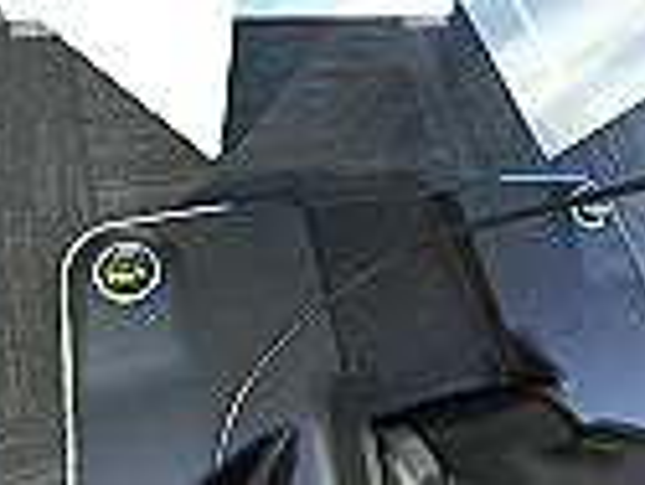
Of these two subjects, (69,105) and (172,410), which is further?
(69,105)

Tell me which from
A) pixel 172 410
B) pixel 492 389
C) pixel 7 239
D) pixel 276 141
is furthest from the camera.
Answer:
pixel 276 141

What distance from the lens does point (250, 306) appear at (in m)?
0.439

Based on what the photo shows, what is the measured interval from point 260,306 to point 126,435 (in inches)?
5.94

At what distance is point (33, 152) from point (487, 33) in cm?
81.4

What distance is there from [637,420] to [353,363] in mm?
324

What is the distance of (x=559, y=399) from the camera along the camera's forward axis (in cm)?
39.5

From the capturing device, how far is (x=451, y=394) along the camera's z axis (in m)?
0.471

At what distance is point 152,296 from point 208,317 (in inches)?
2.06

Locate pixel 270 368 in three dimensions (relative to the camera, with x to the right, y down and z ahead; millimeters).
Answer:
(-46, 115, 420)

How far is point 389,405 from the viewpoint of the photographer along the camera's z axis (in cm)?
45.2

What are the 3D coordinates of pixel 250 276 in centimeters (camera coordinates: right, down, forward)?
(-6.9, 3.3, 45.2)

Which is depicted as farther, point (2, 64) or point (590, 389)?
point (2, 64)

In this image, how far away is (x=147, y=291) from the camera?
1.361ft

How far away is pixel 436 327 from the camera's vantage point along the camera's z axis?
1.657ft

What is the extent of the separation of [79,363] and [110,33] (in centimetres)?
42.5

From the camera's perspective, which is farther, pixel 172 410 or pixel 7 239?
pixel 7 239

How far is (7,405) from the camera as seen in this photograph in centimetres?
59.7

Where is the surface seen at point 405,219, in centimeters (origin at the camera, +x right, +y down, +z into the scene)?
(10.3, -2.9, 57.3)

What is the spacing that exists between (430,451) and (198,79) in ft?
1.529

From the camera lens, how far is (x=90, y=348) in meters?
0.392

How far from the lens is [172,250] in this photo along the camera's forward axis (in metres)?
0.442

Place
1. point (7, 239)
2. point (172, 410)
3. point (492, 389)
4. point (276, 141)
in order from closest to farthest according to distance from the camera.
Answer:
1. point (172, 410)
2. point (492, 389)
3. point (7, 239)
4. point (276, 141)
